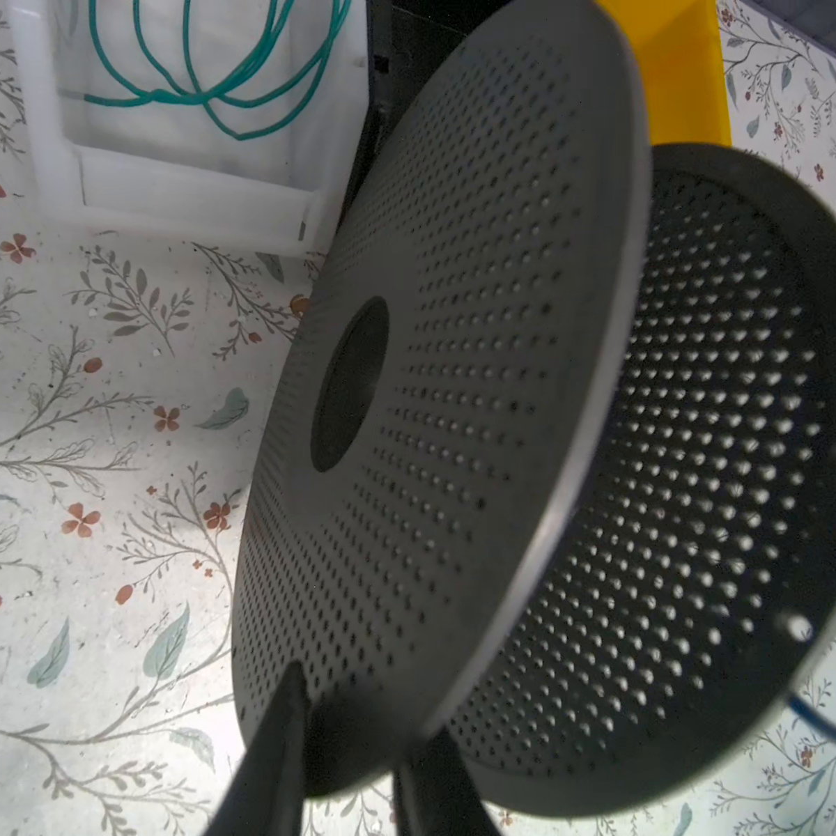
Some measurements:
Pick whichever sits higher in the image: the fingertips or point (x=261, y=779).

the fingertips

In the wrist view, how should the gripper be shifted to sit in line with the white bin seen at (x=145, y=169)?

left 3.1 in, up 3.4 in

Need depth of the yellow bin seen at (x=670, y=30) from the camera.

12.1 in

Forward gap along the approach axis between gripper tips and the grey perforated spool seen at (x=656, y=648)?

0.3 in

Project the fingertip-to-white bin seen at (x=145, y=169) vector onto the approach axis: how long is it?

5.9 in

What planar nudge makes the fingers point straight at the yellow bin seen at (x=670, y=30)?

right 8.5 in, up 6.4 in

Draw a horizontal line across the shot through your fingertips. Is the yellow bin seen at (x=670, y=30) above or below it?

above

